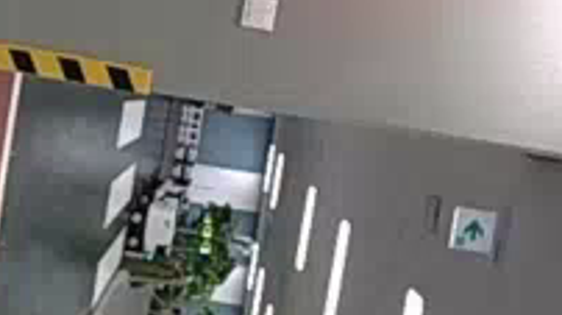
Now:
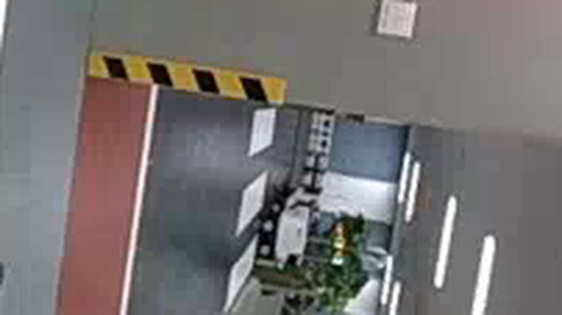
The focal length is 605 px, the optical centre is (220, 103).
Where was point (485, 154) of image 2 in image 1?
[342, 145]
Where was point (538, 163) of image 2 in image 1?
[386, 152]
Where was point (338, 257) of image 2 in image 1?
[205, 247]
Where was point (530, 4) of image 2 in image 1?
[377, 4]
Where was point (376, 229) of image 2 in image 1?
[243, 218]
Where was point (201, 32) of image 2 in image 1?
[67, 19]
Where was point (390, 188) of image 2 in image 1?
[256, 178]
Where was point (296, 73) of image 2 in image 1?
[165, 63]
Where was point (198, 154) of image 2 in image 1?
[65, 146]
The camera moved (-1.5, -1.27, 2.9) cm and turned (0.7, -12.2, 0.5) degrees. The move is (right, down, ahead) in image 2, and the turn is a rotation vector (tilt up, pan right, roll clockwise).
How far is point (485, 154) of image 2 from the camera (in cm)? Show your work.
Same point in image 1: (342, 145)
Lens distortion: small
Corrected for the turn = (342, 145) rotated by (-0.7, 12.2, -0.5) degrees = (485, 154)
Parallax in x = 485 - 485 = 0 px, too small to triangulate
Depth by eye ≈ 707.1 cm
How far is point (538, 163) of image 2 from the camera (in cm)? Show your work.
Same point in image 1: (386, 152)
Lens distortion: small
Corrected for the turn = (386, 152) rotated by (-0.7, 12.2, -0.5) degrees = (536, 162)
Parallax in x = 536 - 538 = -2 px, too small to triangulate
Depth by eye ≈ 517.6 cm
